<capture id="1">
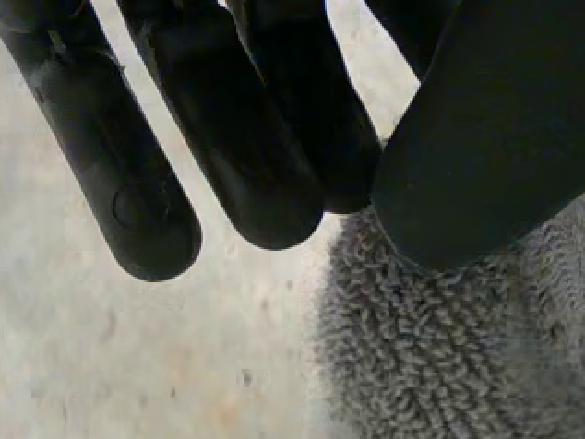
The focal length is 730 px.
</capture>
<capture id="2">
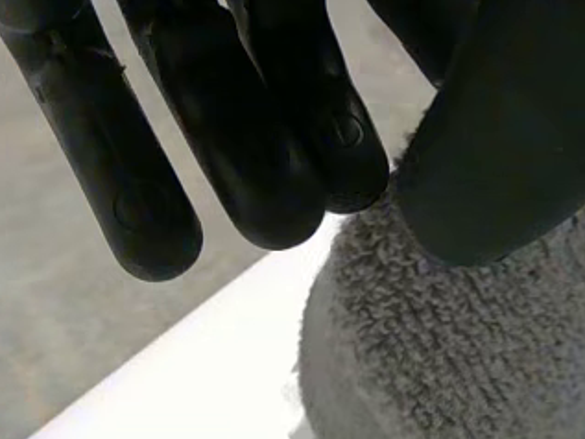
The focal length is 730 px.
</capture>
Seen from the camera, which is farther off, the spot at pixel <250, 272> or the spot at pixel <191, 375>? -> spot at pixel <250, 272>
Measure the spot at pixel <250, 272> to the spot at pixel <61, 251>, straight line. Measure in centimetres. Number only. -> 17.9
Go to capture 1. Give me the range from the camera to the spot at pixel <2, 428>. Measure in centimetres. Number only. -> 62.7
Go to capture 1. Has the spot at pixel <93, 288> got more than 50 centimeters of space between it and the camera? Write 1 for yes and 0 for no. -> 1
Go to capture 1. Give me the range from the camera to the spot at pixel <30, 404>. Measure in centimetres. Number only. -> 63.6
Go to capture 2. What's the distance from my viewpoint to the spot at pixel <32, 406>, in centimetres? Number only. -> 71.7
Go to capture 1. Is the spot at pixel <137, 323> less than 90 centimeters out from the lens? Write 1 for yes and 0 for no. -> 1
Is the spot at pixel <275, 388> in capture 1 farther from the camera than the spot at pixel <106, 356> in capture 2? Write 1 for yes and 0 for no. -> 0
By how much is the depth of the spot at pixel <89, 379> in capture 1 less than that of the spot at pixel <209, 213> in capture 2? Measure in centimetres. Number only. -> 9.9
